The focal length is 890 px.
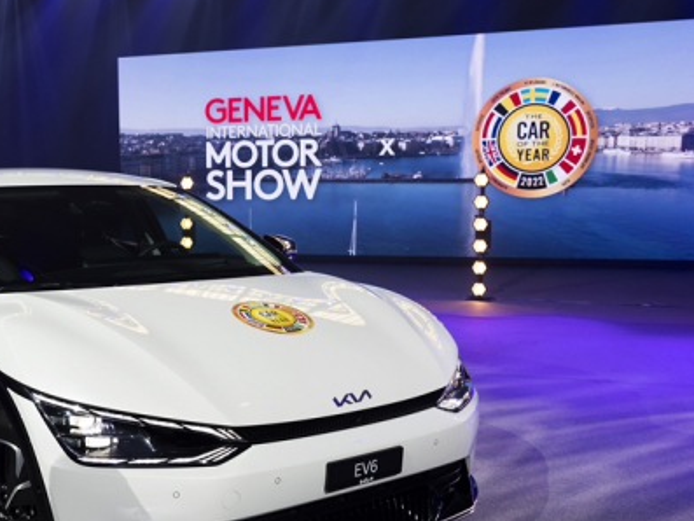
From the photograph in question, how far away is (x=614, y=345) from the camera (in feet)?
22.0

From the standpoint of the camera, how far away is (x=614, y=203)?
494 inches

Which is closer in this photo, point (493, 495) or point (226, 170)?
point (493, 495)

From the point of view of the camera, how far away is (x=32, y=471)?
2.12 metres

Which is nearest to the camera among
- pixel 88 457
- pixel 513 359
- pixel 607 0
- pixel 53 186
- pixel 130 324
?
pixel 88 457

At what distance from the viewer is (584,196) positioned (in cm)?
1263

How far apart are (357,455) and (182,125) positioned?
39.2 feet

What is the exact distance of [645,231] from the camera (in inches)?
490

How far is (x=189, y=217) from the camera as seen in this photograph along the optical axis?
3.64m

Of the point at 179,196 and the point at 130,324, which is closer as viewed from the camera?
the point at 130,324

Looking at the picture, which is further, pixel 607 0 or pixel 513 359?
pixel 607 0

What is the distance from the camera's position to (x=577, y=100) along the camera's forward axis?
12.5 metres

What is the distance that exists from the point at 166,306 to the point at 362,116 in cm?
1076

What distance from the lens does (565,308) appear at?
8646 millimetres

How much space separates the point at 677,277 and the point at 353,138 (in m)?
4.73

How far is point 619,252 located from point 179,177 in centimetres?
641

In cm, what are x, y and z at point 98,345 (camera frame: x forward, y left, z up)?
(227, 65, -22)

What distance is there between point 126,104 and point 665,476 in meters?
11.6

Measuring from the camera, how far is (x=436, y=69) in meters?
12.9

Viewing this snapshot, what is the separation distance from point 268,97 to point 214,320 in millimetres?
11032

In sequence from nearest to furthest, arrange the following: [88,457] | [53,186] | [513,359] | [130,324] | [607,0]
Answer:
[88,457], [130,324], [53,186], [513,359], [607,0]

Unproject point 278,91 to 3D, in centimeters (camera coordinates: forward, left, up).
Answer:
(1320, 101, 246)

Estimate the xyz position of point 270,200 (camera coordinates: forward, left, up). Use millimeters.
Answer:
(13392, 1159, 900)
